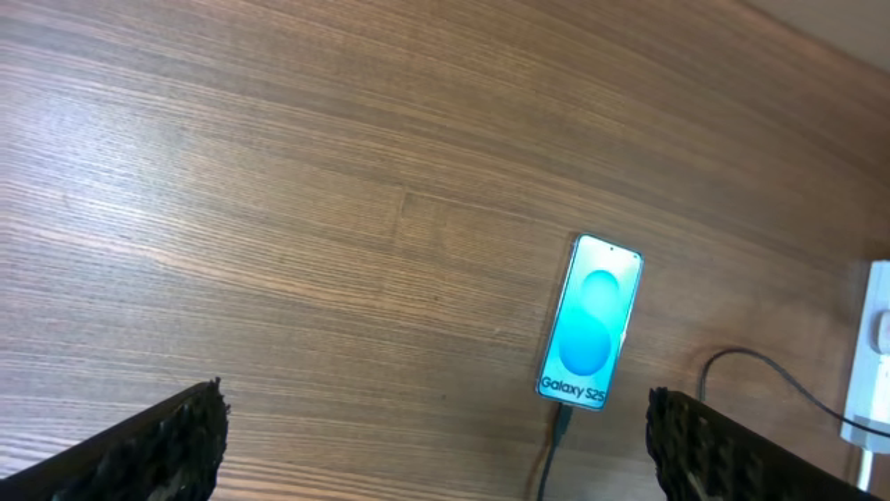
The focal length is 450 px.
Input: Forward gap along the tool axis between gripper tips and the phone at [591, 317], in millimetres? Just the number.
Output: 260
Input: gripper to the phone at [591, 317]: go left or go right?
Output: right
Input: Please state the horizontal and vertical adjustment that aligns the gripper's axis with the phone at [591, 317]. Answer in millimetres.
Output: right: 128, down: 155
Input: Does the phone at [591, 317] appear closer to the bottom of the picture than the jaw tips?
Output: no
